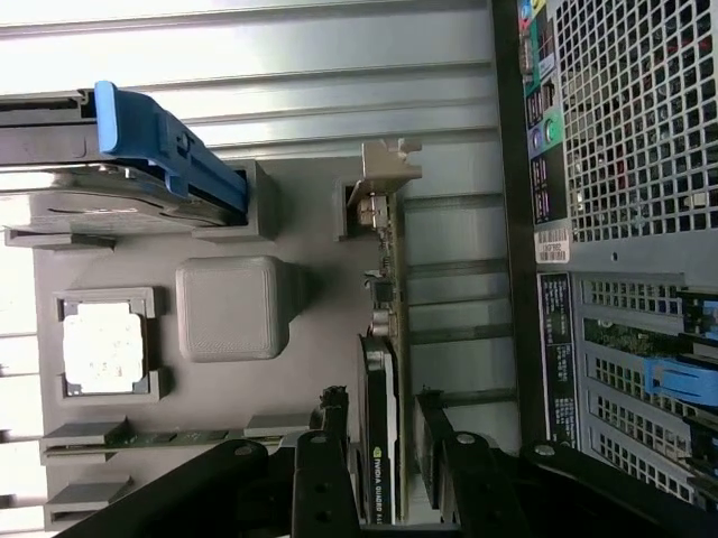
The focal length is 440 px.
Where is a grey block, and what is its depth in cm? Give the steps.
Pixel: (263, 425)
Edge pixels: (246, 426), (308, 424)
Size in the image = √((308 − 246)² + (426 − 424)²) = 62 px
Actual size ≈ 3.4 cm
Distance from the camera = focal length × actual size ÷ size in the image = 440 × 3.4 ÷ 62 = 24.1 cm
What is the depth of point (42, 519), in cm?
26.7
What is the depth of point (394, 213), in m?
0.181
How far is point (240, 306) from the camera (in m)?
0.118
